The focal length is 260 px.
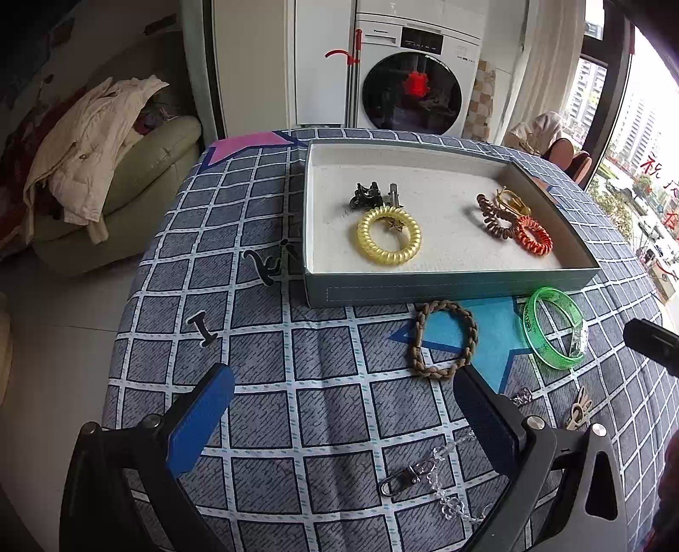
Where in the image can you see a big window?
[636,140]

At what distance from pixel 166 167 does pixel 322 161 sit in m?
0.653

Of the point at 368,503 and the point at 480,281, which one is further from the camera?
the point at 480,281

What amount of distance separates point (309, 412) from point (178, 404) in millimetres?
81

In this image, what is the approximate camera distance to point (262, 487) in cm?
10.9

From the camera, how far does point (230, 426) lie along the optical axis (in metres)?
0.129

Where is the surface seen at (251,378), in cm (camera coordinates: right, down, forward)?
(-5.6, 5.4, 14.7)

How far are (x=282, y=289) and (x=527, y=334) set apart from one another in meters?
0.192

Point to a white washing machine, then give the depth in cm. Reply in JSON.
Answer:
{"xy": [413, 91], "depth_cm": 94.0}

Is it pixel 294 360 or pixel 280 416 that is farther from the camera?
pixel 294 360

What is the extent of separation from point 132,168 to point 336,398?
89.7 cm

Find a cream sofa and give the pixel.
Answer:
(127, 178)

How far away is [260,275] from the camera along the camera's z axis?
0.193 m

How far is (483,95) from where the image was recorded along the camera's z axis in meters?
0.958

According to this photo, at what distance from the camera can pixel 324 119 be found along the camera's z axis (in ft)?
3.638

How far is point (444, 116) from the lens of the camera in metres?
1.038

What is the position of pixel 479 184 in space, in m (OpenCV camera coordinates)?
(0.183, -0.142, 0.297)

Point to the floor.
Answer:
(55,331)

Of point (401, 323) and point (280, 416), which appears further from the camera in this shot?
point (401, 323)

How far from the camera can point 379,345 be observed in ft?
0.531

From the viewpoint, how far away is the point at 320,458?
0.395 feet
